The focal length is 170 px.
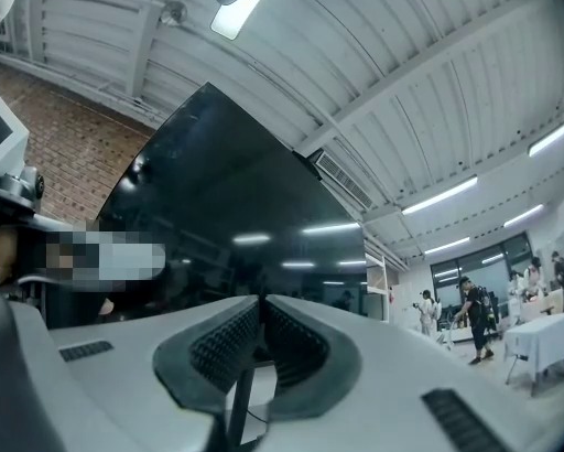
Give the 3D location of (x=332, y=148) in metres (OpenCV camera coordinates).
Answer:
(0.633, -0.944, 1.913)

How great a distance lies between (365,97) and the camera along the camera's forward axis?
1.22 metres

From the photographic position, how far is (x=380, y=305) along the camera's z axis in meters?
2.33

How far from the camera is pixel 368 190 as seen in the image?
2517 millimetres

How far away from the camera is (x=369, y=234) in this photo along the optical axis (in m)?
3.10

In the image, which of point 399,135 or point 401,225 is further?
point 401,225

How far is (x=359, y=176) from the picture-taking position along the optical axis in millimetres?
2296

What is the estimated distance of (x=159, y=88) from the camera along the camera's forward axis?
1.25m

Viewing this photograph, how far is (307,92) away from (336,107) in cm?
33.7

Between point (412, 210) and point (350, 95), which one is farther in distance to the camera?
point (412, 210)

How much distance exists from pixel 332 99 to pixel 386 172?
4.349 ft

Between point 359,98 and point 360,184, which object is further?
point 360,184

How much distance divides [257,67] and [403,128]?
168.3 cm

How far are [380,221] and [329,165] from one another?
214.3 centimetres

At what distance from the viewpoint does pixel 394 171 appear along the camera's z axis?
2103mm

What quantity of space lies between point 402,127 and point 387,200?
139.6cm

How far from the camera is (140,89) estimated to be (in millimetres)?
1191

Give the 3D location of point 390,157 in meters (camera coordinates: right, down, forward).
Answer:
(1.434, -0.870, 1.908)

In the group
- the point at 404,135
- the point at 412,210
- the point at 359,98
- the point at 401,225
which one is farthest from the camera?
the point at 401,225

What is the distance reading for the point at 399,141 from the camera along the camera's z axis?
1689mm

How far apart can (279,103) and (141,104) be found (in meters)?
1.72

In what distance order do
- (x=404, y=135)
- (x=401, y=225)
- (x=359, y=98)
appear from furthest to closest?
(x=401, y=225) → (x=404, y=135) → (x=359, y=98)

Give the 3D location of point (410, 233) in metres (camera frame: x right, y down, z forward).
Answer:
(3.133, 0.202, 3.617)
